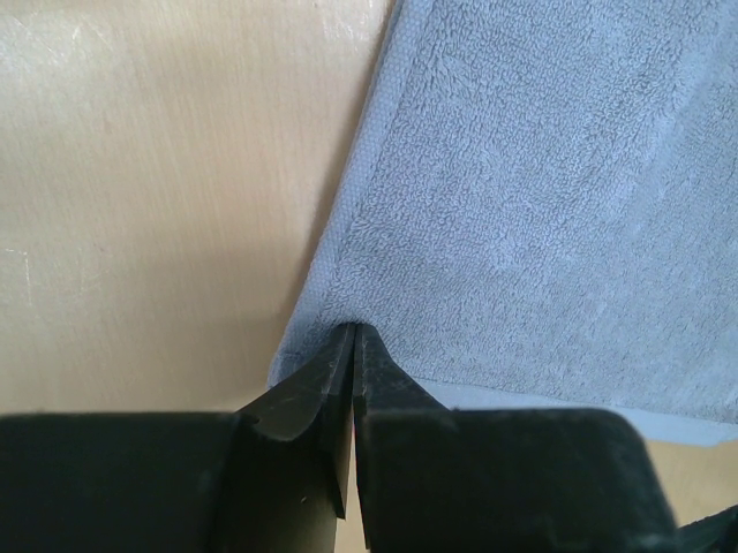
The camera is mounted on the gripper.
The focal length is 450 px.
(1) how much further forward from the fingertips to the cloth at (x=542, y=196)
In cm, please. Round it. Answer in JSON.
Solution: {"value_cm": 3}
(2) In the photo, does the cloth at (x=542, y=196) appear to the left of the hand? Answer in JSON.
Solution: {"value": false}
